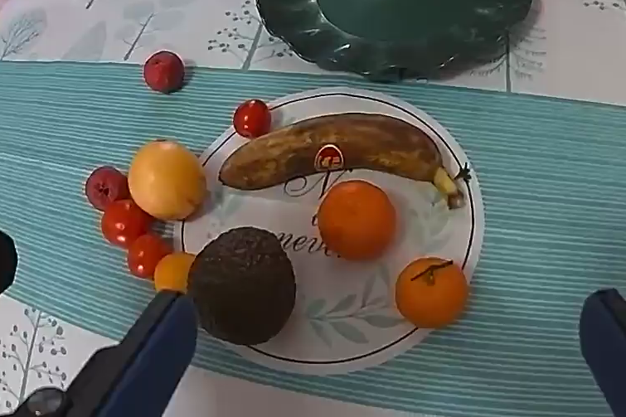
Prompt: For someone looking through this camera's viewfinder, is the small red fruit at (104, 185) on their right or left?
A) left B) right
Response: A

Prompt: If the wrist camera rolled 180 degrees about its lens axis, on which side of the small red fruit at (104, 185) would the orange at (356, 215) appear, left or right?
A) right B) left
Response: B

